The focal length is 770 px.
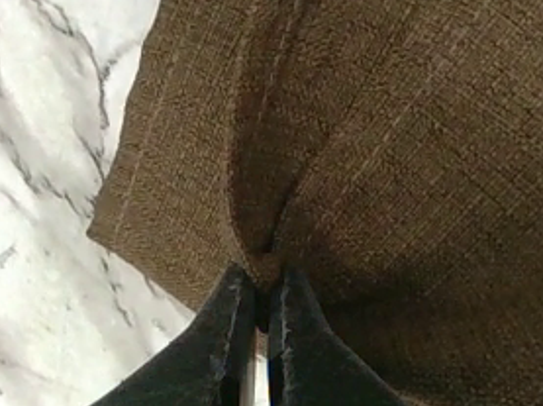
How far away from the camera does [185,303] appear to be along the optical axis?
0.177m

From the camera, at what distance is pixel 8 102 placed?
19.2 centimetres

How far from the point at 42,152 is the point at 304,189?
0.077 m

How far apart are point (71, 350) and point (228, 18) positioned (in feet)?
0.357

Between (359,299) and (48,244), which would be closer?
(359,299)

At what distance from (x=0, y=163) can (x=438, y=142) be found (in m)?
0.119

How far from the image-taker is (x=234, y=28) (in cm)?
15.0

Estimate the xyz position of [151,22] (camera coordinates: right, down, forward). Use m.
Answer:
(-0.025, -0.039, 0.164)

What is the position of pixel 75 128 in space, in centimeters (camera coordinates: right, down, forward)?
(-4.7, -1.8, 18.5)

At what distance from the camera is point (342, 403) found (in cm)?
8.1

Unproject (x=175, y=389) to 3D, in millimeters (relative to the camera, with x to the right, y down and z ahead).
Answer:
(-11, 21, 86)

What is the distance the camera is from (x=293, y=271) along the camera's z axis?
13.7cm

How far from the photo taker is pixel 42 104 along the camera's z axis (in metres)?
0.187

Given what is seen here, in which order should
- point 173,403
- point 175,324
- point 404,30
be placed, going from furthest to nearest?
point 175,324
point 404,30
point 173,403

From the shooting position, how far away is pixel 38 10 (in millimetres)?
178

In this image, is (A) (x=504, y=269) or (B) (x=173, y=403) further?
(A) (x=504, y=269)

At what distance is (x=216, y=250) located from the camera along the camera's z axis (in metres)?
0.169

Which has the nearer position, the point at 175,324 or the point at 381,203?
the point at 381,203

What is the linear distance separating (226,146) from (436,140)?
43 millimetres

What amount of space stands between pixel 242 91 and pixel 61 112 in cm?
5.6

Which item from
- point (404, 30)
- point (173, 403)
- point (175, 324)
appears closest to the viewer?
point (173, 403)

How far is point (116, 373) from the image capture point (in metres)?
0.208

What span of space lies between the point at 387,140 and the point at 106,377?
113mm
